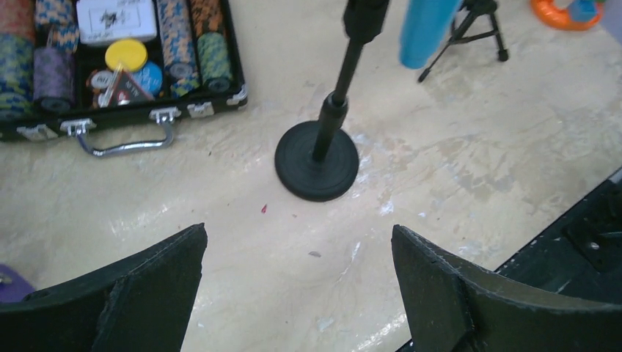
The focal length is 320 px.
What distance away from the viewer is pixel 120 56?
0.400 metres

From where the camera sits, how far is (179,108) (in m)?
0.379

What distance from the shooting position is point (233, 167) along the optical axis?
0.399m

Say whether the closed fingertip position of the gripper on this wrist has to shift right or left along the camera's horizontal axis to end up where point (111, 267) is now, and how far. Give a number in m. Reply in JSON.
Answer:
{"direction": "left", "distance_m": 0.051}

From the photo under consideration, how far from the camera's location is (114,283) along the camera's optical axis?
0.260 ft

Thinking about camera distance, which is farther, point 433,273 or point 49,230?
point 49,230

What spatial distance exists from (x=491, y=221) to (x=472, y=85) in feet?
0.703

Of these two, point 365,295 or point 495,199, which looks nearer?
point 365,295

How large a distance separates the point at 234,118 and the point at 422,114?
268 mm

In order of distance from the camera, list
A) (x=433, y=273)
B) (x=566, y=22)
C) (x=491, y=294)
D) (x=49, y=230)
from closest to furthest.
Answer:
(x=491, y=294), (x=433, y=273), (x=49, y=230), (x=566, y=22)

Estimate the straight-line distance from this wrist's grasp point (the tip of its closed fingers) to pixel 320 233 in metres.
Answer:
0.243

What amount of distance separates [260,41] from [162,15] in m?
0.131

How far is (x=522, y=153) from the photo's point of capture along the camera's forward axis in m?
0.462

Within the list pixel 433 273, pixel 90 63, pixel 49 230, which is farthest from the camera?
pixel 90 63

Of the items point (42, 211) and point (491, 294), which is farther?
point (42, 211)

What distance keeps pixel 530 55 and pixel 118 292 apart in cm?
65.4

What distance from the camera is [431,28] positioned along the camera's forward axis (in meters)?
0.212

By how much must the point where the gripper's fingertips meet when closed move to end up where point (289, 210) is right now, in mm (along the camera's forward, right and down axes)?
(243, -25, 15)

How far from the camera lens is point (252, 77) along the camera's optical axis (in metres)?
0.445

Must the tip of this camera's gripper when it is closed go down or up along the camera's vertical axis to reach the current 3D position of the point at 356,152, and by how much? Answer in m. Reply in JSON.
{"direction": "up", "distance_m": 0.059}

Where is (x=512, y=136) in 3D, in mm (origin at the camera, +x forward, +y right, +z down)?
(469, 295, -64)

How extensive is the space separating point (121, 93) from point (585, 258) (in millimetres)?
637

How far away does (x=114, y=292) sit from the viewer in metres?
0.077

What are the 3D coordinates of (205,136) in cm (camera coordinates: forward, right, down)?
(40.8, -14.3, -5.5)

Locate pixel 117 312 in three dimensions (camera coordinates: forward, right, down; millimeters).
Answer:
(79, -50, 34)

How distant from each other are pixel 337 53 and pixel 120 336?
0.466 m

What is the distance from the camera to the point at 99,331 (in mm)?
72
